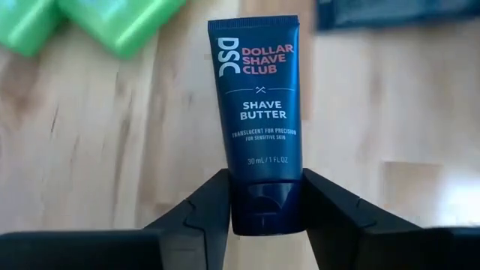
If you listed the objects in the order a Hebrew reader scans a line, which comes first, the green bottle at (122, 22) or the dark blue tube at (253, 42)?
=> The dark blue tube.
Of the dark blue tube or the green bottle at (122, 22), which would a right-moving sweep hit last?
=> The dark blue tube.
